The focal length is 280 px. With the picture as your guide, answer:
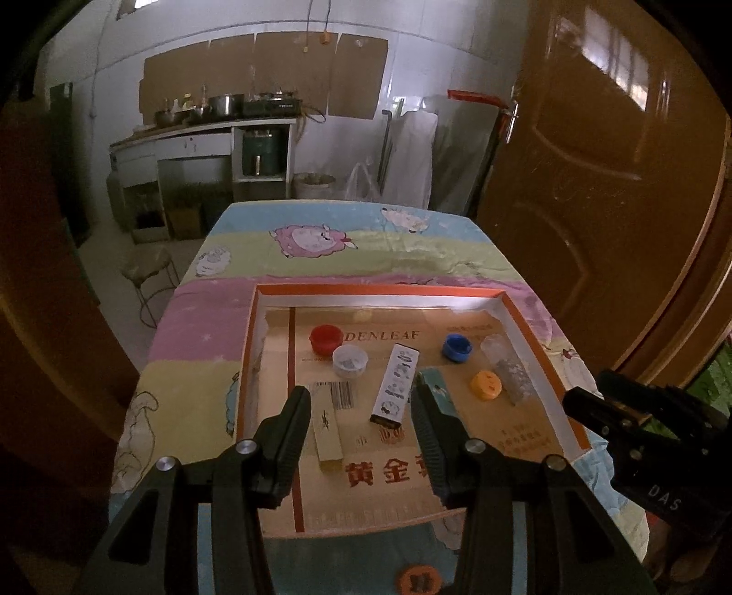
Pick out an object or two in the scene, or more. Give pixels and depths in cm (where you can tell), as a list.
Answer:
- red cap [326,339]: 25.7 cm
- brown wooden door [604,183]
- orange-rimmed cardboard tray [427,328]: 30.2 cm
- slim yellowish box [327,433]: 18.7 cm
- white cap [350,360]: 23.9 cm
- pastel sheep-print cloth [348,256]: 38.9 cm

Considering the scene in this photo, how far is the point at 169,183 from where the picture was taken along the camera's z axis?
1303 millimetres

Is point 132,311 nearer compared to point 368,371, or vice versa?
point 368,371

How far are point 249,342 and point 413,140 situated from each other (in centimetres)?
131.5

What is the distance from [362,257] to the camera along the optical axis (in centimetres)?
39.1

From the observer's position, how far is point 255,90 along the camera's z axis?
51.45 inches

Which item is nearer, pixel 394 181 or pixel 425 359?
pixel 425 359

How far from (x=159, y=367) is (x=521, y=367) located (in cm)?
37.6

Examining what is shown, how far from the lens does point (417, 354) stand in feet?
0.833

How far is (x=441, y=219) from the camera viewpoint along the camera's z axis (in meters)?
0.554

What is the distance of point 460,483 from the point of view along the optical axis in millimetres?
66

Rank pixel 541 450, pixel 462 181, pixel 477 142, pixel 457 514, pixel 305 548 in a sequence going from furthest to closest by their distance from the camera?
pixel 462 181 → pixel 477 142 → pixel 541 450 → pixel 457 514 → pixel 305 548

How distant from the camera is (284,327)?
274 mm

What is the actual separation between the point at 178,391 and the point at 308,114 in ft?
6.303

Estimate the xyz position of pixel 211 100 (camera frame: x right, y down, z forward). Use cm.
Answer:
(-86.2, -124.4, 105.2)

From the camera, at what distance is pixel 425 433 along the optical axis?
94mm

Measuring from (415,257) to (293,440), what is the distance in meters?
0.369

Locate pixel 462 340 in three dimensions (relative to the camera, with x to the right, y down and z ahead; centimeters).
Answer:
(10.3, 2.1, 27.8)
